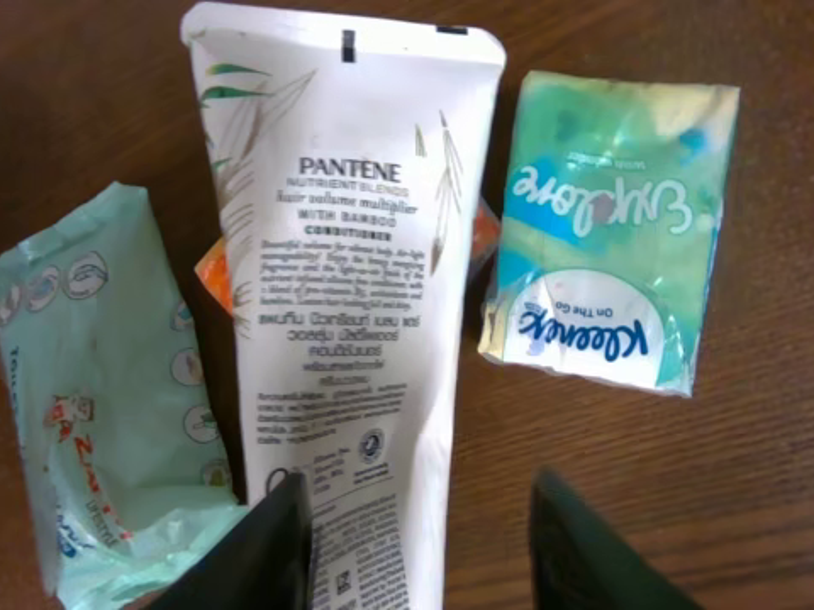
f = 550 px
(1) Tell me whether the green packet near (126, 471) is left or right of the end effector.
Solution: The green packet near (126, 471)? left.
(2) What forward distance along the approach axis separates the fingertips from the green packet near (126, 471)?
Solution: It's 4.9 centimetres.
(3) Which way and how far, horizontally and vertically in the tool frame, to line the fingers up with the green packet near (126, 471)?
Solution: Move 8.5 centimetres to the left and 4.0 centimetres down.
